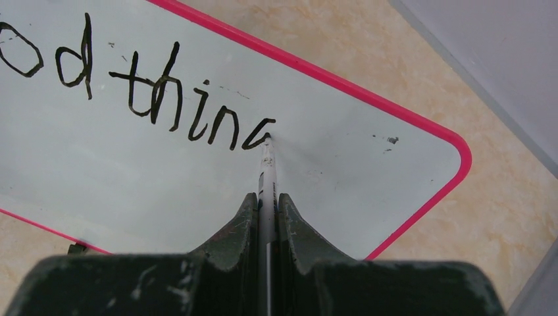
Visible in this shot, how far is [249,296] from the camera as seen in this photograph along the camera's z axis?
0.162 feet

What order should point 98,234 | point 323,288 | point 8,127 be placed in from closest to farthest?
point 323,288 < point 8,127 < point 98,234

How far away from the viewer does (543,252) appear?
1.484 ft

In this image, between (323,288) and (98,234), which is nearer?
(323,288)

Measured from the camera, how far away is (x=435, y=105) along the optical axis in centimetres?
44.9

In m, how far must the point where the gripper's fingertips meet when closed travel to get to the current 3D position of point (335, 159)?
0.06

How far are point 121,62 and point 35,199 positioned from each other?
0.22 metres

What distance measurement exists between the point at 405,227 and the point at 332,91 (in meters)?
0.12

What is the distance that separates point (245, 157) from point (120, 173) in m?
0.12

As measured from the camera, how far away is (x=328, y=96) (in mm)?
164

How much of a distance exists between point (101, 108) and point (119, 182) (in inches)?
2.91

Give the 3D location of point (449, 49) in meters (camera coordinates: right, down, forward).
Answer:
(0.278, -0.181, 0.462)

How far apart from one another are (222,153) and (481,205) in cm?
43.9

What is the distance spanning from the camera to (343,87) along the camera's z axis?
0.16 m

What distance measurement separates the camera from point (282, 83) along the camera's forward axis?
165 mm

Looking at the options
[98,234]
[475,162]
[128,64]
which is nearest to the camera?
[128,64]

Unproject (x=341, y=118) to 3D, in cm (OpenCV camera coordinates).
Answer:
(3.7, -2.5, 17.1)

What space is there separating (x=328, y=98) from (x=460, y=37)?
16.02 inches

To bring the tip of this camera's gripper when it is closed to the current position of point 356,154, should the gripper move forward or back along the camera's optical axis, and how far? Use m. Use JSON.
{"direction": "forward", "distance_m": 0.035}

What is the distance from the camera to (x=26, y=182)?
0.28 metres

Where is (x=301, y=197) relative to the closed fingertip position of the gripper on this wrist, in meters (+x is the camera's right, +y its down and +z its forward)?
(0.021, 0.008, 0.067)

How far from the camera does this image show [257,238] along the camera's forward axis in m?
0.09

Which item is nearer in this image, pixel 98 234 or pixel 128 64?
pixel 128 64

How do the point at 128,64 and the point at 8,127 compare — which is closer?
the point at 128,64

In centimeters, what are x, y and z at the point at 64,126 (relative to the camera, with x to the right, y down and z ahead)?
(-16.9, -2.7, 22.1)

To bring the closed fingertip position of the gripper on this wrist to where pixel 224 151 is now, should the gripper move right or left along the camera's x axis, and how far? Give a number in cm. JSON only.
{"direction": "left", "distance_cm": 3.6}

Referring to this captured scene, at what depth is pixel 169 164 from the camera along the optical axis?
8.77 inches
